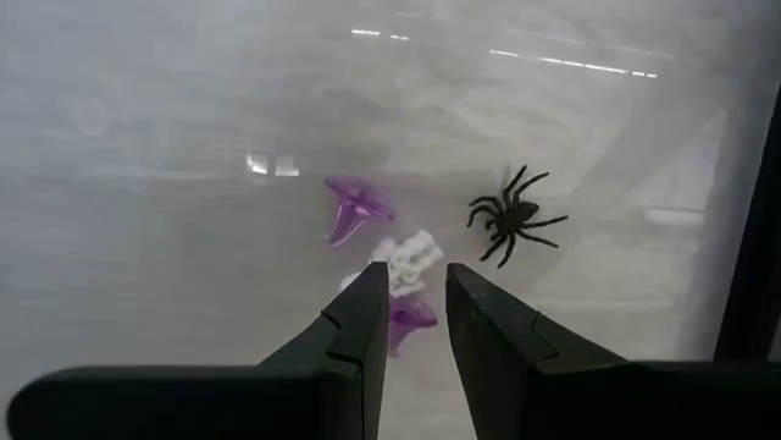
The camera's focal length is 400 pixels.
[request] If the dark spider-like trinket near [510, 214] were knocked straight sideways toward the farther of the photo's left and right edges, which edge would it head for, left or right?
[reply] left
[request] To push the dark spider-like trinket near [510, 214] off the nearer of the photo's left and right edges, which side of it do I poke, right or left?
[reply] left
